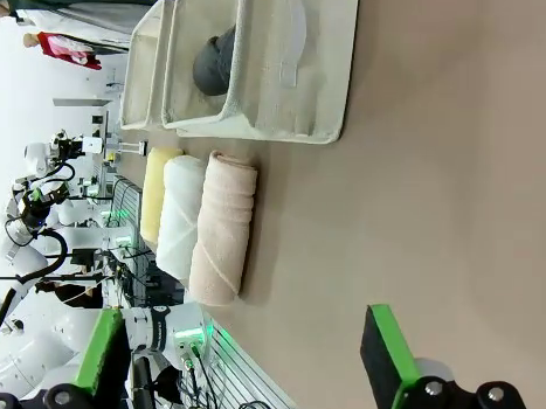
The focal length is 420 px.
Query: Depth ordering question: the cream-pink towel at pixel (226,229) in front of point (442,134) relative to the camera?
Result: No
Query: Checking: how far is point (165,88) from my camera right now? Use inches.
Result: About 23.5 inches from the camera.
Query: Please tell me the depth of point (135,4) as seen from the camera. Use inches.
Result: 72.3 inches, roughly.
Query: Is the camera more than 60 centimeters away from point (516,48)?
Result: No
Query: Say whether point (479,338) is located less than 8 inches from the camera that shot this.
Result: No
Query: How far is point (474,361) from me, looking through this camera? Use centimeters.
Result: I'd say 27.6 centimeters.
